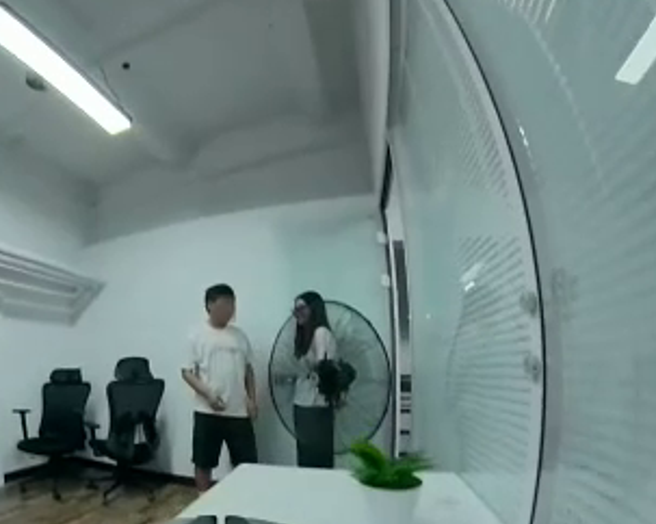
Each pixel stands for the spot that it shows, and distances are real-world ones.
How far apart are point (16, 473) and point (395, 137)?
409.3 centimetres

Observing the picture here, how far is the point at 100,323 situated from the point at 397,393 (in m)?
2.904

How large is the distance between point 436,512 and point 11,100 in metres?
3.723

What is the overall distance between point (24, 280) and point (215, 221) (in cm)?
196.1

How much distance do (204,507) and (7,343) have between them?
310.5 cm

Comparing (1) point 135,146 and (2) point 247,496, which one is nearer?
(2) point 247,496

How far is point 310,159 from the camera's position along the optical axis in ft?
10.168

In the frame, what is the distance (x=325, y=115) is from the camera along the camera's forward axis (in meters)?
3.252

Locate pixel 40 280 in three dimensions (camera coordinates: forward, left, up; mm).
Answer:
(2434, 2770, -20)

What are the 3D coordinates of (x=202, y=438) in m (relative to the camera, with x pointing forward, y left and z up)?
(1.858, 0.809, -1.177)

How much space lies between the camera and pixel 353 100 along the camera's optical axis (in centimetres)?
322.9

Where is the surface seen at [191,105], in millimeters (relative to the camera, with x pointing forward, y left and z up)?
(2860, 1165, 1519)

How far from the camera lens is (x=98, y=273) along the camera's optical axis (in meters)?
2.954

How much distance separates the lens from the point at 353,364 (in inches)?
65.83

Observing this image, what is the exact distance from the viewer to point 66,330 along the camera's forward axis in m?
2.716

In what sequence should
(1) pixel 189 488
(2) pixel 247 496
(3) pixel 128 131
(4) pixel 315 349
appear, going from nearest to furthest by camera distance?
(2) pixel 247 496 → (4) pixel 315 349 → (1) pixel 189 488 → (3) pixel 128 131

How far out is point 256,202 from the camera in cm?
299.9

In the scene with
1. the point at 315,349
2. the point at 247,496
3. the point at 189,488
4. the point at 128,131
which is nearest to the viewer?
the point at 247,496

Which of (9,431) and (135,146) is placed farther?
(135,146)

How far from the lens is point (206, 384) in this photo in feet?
6.379

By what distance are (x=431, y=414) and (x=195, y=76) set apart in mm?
2969

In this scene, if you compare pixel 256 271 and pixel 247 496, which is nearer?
pixel 247 496

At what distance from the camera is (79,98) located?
5.604 feet
